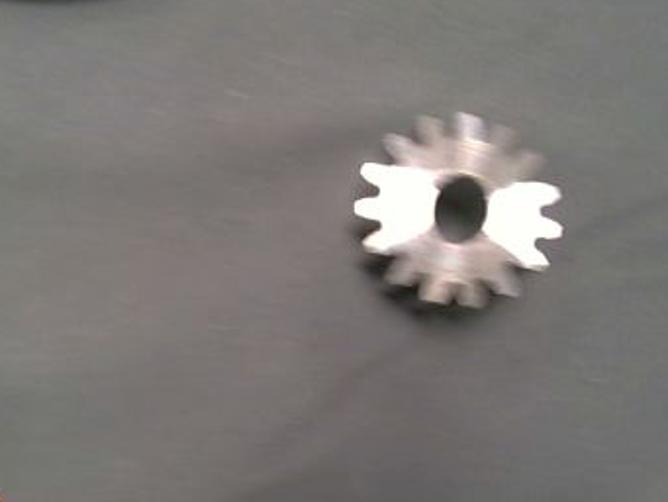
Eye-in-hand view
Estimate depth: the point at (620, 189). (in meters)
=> 0.190 m
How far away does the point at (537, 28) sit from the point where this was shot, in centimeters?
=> 19.3 cm
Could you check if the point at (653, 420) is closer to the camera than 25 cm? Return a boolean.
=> true
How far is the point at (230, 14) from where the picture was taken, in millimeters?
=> 187 mm
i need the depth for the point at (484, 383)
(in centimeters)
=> 18.1 cm
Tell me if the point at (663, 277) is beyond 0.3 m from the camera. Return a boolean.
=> false
